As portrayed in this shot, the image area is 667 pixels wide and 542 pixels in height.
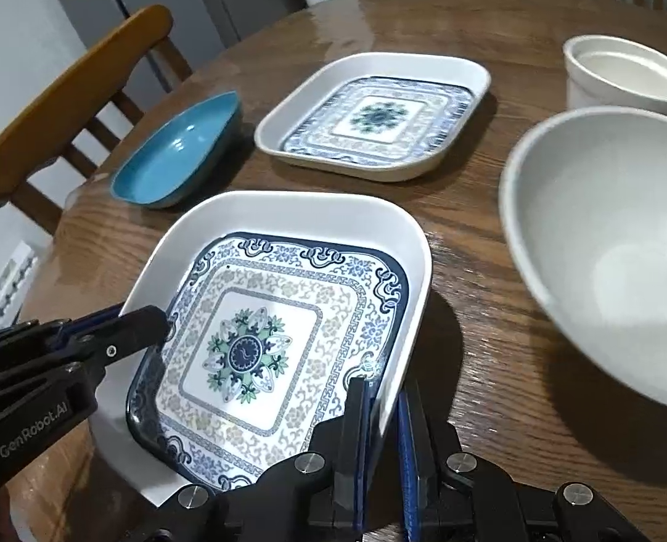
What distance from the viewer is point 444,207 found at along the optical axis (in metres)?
0.201

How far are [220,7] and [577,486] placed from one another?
136.8cm

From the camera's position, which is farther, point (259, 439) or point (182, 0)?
point (182, 0)

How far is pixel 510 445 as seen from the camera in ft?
0.410

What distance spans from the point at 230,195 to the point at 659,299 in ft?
0.735

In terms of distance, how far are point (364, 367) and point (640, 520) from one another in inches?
5.20

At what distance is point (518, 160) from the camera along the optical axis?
13.0 centimetres

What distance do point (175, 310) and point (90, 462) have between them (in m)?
0.117

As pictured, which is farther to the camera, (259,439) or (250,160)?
(250,160)

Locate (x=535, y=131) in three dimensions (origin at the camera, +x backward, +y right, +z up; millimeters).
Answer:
(-135, 82, 60)

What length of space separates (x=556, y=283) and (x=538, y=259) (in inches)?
0.75

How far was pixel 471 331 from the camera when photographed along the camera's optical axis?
0.516 feet

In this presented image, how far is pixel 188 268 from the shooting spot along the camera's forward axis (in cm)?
20.5

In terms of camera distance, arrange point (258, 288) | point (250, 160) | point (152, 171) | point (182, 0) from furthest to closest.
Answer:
point (182, 0), point (152, 171), point (250, 160), point (258, 288)

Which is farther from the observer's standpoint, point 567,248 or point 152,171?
point 152,171

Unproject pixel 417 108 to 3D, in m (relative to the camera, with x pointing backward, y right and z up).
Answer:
(-0.260, 0.060, 0.122)

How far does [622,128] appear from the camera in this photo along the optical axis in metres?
0.130

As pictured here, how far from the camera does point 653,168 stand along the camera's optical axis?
0.130m

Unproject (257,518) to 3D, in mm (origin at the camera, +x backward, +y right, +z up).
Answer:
(-62, -16, -47)

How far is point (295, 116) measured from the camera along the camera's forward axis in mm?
291

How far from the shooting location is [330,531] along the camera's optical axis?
0.065 m

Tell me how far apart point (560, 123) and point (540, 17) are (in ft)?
1.113

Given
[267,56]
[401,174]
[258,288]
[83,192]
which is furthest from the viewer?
[267,56]
